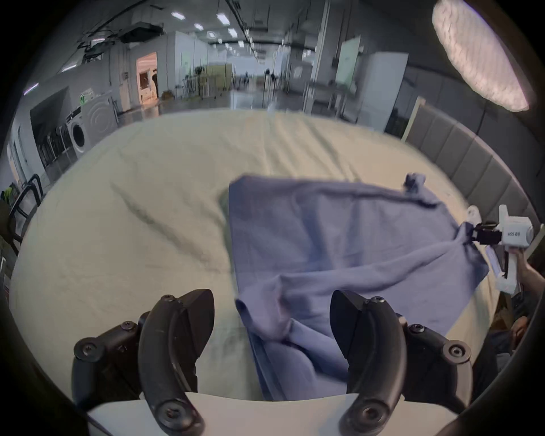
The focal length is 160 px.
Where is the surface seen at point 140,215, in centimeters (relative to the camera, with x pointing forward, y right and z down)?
(19.5, -20.4, -0.5)

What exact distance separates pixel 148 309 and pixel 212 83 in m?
6.09

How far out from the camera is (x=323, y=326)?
133mm

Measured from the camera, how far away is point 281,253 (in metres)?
0.18

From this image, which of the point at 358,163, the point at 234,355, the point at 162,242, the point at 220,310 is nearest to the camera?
the point at 234,355

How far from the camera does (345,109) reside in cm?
318.4

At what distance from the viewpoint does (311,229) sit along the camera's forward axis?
0.687 ft

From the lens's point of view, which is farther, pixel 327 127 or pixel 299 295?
pixel 327 127

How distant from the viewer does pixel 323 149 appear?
1.380ft

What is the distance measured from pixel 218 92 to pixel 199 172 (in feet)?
20.57

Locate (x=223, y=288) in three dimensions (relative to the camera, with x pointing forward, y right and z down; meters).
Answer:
(0.155, -0.052, 0.073)

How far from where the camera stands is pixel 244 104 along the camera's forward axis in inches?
124.08

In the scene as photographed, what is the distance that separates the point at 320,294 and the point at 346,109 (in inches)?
175.96

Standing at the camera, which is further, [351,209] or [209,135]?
[209,135]

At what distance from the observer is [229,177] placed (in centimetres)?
27.6

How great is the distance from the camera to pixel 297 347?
118 mm

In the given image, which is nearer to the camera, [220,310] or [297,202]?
[220,310]

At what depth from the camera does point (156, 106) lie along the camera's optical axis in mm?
3352

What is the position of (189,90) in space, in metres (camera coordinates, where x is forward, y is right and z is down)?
(3.884, -2.857, -4.402)

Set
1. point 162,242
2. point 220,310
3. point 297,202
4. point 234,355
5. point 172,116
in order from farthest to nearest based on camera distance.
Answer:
point 172,116 > point 297,202 > point 162,242 > point 220,310 > point 234,355

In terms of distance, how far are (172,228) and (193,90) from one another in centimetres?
627.9

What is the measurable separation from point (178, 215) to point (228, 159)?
169mm

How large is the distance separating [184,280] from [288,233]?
0.14 m
